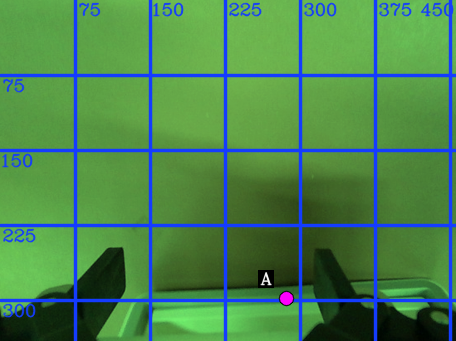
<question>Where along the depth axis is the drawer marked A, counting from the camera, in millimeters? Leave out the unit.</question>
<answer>294</answer>
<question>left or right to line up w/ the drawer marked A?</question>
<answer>right</answer>
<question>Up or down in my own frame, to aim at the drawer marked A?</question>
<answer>down</answer>
